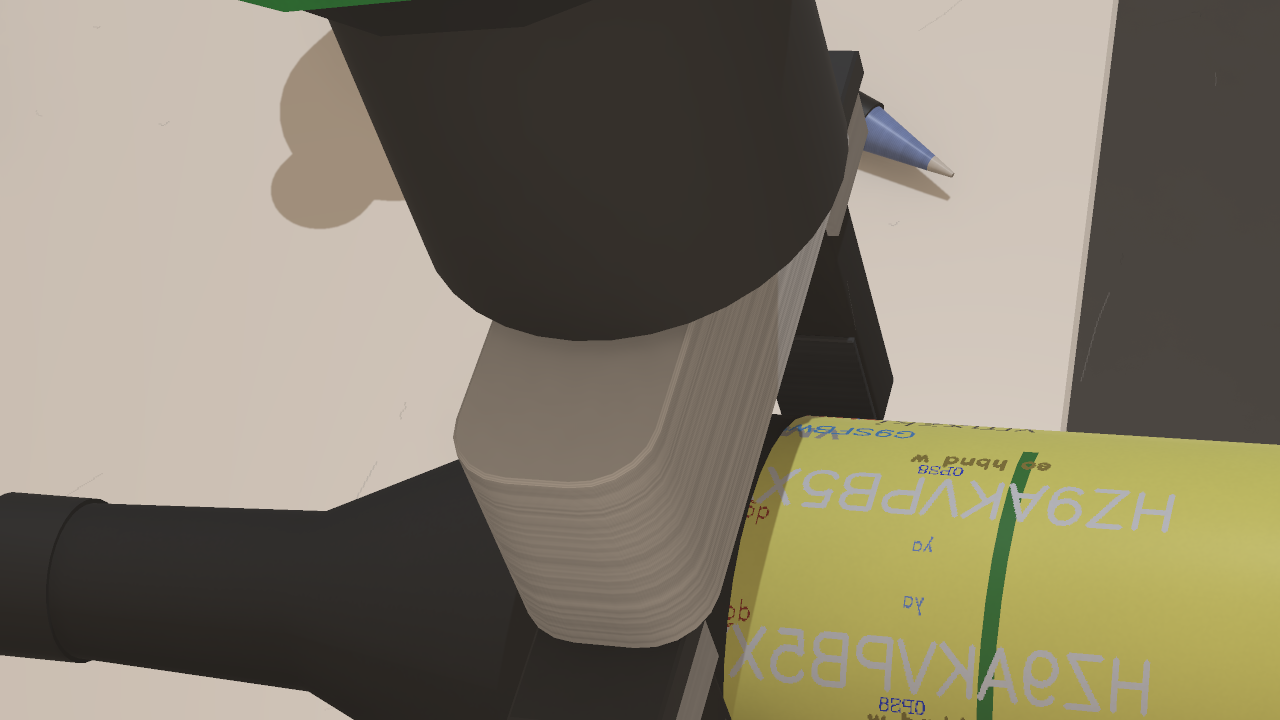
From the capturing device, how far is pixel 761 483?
47.5cm

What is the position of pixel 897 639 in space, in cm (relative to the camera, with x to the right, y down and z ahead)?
(3.9, 4.2, 45.5)

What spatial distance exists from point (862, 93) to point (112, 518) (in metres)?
0.529

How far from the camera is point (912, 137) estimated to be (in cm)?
101.5

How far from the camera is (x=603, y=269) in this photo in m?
0.385

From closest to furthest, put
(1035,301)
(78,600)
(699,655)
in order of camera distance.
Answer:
(699,655)
(78,600)
(1035,301)

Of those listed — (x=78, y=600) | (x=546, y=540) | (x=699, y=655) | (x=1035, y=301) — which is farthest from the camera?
(x=1035, y=301)

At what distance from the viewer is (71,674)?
0.918 m

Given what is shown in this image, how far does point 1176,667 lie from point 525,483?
11.2 cm

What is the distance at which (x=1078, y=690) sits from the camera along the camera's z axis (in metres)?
0.446

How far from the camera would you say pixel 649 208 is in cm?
37.7

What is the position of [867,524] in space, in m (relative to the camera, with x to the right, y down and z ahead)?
(0.035, 0.025, 0.464)

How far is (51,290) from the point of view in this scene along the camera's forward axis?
3.280ft

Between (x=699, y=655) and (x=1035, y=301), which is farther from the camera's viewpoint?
(x=1035, y=301)

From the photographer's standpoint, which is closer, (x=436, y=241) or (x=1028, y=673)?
(x=436, y=241)

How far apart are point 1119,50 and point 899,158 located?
95.4cm

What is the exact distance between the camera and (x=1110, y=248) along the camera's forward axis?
1844mm

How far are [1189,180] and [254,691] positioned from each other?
108.6 cm

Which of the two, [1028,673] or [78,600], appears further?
[78,600]

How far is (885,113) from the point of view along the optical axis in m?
1.018

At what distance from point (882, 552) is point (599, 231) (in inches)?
4.05

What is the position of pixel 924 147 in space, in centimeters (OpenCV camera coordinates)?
(9.6, -7.2, 101.3)

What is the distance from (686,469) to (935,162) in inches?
24.60
